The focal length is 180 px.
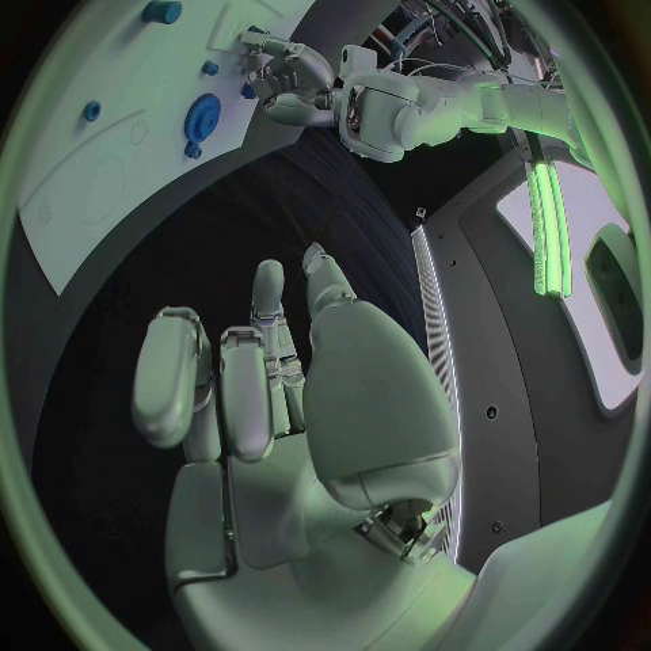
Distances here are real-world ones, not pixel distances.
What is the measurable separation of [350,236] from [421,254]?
155.6 centimetres

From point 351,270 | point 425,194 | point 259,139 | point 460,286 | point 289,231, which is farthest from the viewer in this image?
point 425,194

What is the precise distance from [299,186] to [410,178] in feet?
6.40

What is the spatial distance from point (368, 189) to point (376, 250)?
942mm

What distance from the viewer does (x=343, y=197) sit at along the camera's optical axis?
58.58 inches

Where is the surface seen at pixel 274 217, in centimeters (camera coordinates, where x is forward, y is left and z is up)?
(91.2, 24.7, 47.2)

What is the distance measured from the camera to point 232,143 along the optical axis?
26.4 cm

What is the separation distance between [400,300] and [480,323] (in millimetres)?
763

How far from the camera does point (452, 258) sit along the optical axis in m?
1.74

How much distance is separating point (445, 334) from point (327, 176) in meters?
1.63

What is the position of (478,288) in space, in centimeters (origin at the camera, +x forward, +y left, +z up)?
(132.5, -150.6, 28.2)

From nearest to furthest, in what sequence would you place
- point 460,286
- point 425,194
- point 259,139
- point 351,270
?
point 259,139 → point 351,270 → point 460,286 → point 425,194

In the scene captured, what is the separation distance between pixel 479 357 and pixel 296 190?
1736mm

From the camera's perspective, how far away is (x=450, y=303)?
5.176ft

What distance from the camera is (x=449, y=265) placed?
174.7 cm

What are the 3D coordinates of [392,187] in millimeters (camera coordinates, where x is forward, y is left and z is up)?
(2258, -1073, 1622)

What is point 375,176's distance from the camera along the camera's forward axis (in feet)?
7.31

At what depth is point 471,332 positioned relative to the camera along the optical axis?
1270 millimetres

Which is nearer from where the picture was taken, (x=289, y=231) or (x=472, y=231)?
(x=289, y=231)

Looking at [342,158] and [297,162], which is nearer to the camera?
[297,162]

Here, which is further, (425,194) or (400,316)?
(425,194)

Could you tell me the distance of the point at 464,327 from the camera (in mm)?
1351

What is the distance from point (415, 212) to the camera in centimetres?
239.7
